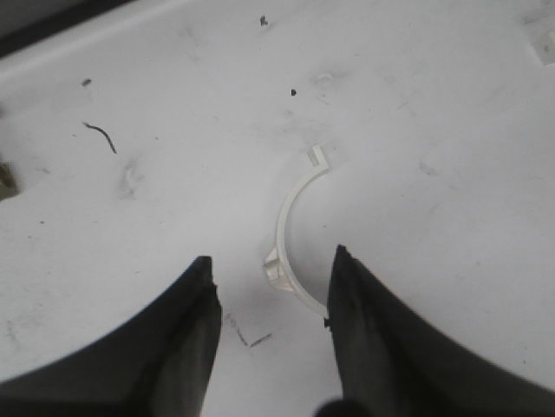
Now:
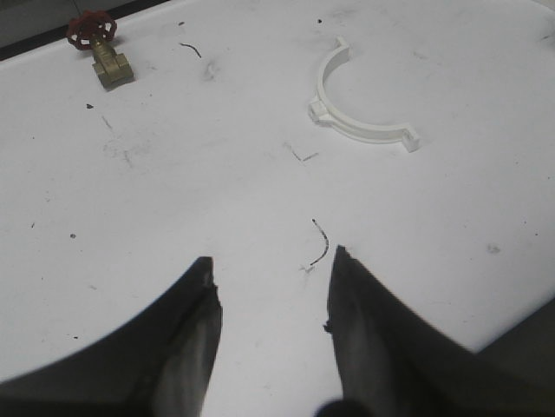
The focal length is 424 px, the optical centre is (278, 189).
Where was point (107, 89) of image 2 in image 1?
out of view
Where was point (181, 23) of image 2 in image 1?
[87, 83]
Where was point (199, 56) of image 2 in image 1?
[113, 149]
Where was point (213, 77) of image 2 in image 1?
[133, 192]
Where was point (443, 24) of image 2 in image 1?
[469, 110]
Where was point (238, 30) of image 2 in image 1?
[173, 102]
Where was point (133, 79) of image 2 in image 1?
[16, 191]
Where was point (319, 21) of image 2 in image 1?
[293, 92]
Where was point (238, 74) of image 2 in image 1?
[170, 188]
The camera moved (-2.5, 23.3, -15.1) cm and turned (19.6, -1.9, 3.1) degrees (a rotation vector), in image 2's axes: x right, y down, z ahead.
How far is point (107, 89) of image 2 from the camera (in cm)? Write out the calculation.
Same point in image 1: out of view, so can't triangulate
Depth by eye ≈ 44.5 cm
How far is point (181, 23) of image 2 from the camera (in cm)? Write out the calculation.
Same point in image 1: (87, 83)
Lens distortion: small
With the camera's turn undone = (87, 83) rotated by (-19.6, 1.9, -3.1) degrees = (106, 240)
Disparity in y = 240 - 23 = 217 px
Pixels from centre = 240 - 189 = 51 px
Depth = (focal length * move down - pixels from centre * move ahead) / disparity = (424 * 23.3 - 51 * (-15.1)) / 217 = (9879.2 - (-770.1)) / 217 = 10649.3 / 217 = 49.1 cm
